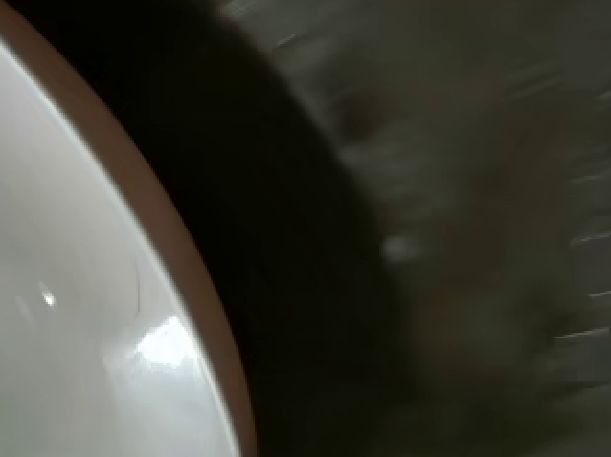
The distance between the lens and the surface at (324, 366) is 10.3 centimeters.
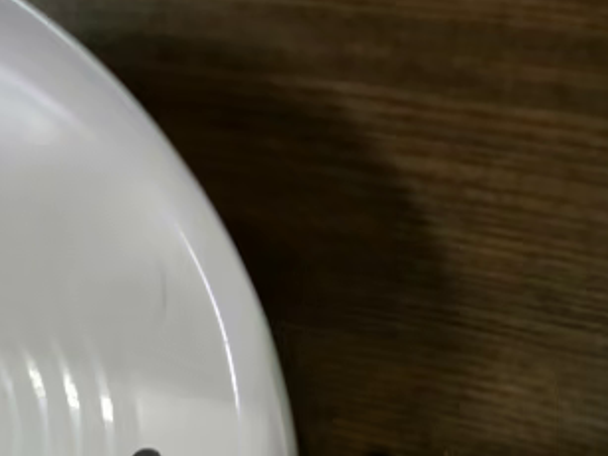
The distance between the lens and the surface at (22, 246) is 12.1 centimeters.
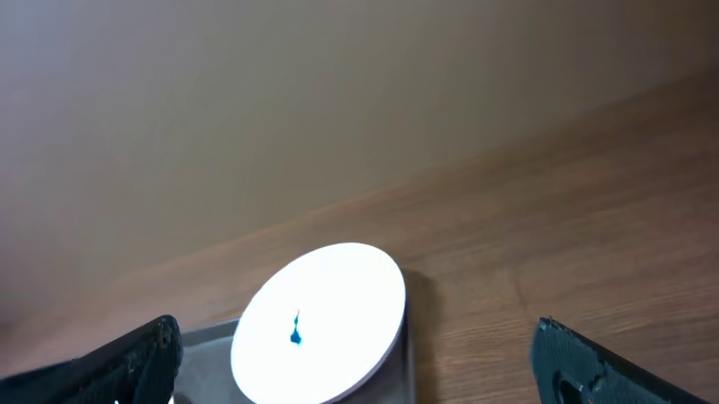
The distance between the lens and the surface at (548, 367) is 8.6 centimeters.
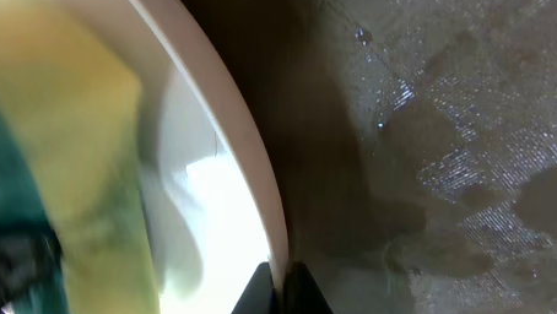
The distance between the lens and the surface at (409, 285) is 9.2 centimeters.
